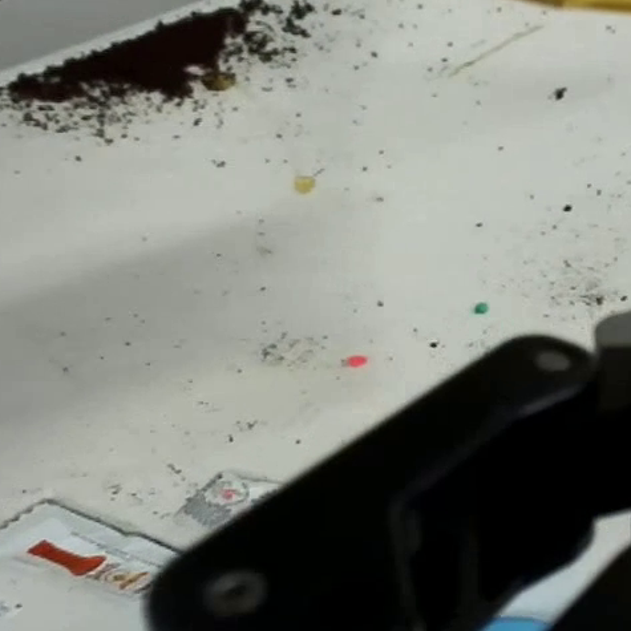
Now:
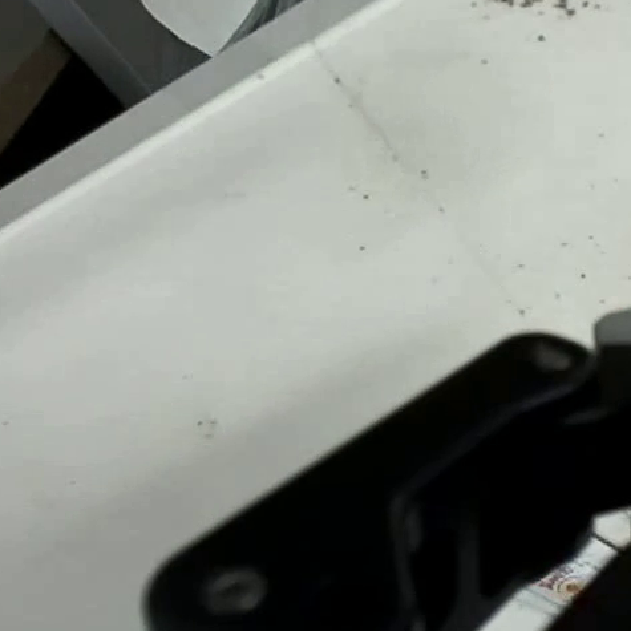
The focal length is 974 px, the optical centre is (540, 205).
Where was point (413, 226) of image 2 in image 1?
out of view
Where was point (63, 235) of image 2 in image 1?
out of view
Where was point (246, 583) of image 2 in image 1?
on the gripper
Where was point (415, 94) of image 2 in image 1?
out of view
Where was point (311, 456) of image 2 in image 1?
out of view
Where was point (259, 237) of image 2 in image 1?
out of view
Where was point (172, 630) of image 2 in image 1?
on the gripper
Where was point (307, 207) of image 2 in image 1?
out of view
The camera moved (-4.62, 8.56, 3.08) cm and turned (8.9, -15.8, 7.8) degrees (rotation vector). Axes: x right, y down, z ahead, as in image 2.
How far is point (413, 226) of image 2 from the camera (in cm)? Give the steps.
In image 1: out of view, so can't triangulate
Depth by eye: about 28.0 cm
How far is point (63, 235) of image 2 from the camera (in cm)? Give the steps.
In image 1: out of view, so can't triangulate
Depth by eye: about 26.9 cm
